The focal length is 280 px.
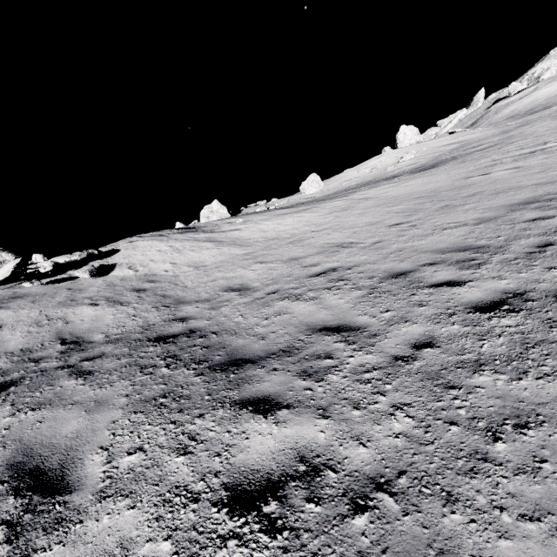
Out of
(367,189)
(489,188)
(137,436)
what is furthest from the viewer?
(367,189)

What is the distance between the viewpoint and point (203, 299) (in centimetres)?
818

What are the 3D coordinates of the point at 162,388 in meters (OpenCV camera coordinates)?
(-1.72, 1.63, 4.12)

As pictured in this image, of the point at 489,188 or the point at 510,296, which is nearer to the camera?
the point at 510,296

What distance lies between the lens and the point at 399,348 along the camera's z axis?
391 cm

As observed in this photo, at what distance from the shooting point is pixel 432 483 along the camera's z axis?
87.6 inches

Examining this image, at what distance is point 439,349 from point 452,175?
57.7 feet

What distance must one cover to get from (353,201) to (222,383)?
16233 millimetres

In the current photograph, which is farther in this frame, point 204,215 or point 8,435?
point 204,215

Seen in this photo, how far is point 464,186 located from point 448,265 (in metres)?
9.91

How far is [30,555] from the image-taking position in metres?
2.33

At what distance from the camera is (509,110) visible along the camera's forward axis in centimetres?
6419

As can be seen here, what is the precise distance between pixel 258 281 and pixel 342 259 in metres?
2.67

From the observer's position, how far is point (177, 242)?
590 inches

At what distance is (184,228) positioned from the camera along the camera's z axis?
2006cm

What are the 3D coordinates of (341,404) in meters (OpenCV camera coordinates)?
(0.73, 1.46, 3.24)

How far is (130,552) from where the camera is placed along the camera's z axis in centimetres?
222

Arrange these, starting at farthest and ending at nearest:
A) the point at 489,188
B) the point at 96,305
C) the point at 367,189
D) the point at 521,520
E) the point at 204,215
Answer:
the point at 204,215 > the point at 367,189 > the point at 489,188 > the point at 96,305 > the point at 521,520

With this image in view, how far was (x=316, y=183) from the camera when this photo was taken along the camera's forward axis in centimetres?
3772

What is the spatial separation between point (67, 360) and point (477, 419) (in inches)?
268

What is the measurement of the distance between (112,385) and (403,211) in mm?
11967

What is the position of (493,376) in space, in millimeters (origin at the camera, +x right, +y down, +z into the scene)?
(2344, 1070, 3043)
